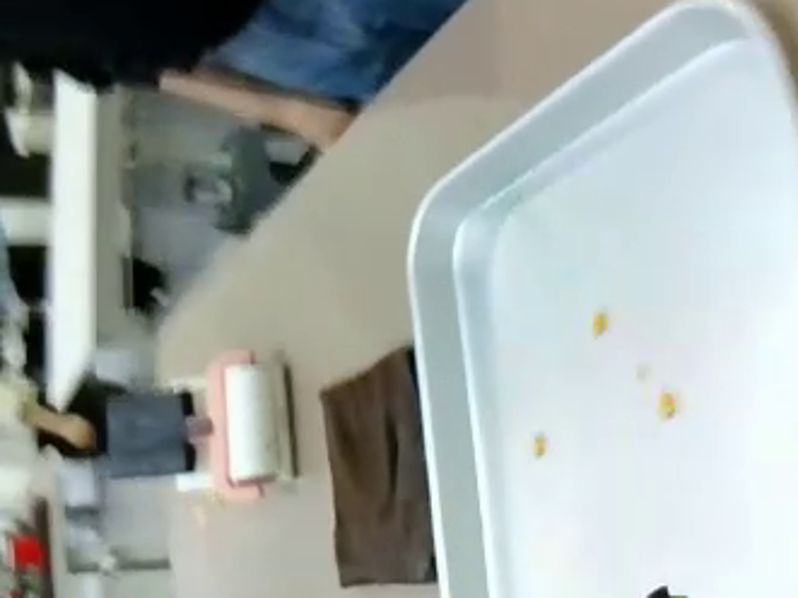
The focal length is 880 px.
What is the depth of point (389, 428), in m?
0.625
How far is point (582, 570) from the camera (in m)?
0.446
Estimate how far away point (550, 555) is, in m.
0.468
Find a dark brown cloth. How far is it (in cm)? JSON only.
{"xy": [384, 548], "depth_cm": 61.9}
